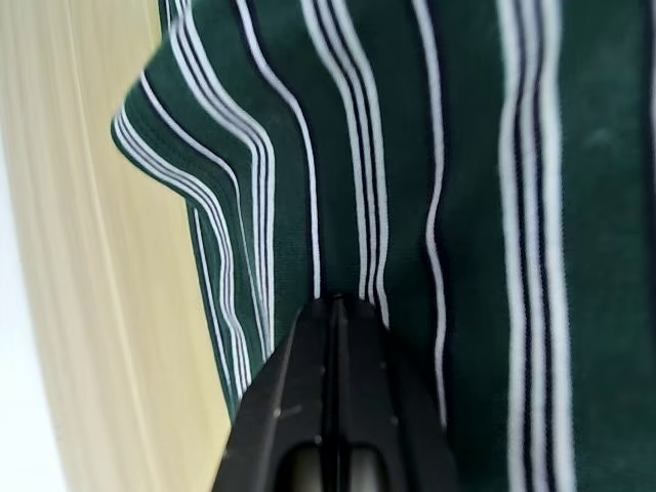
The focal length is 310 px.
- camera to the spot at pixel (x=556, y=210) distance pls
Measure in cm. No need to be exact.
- around 6 centimetres
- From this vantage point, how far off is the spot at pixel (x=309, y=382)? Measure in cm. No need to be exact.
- around 6 centimetres
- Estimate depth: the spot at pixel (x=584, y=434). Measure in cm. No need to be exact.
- around 6 centimetres
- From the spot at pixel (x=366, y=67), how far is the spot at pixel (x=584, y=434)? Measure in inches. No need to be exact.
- around 4 inches
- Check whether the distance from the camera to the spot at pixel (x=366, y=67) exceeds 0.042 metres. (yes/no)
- yes
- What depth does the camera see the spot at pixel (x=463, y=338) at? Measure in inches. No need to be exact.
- around 3 inches
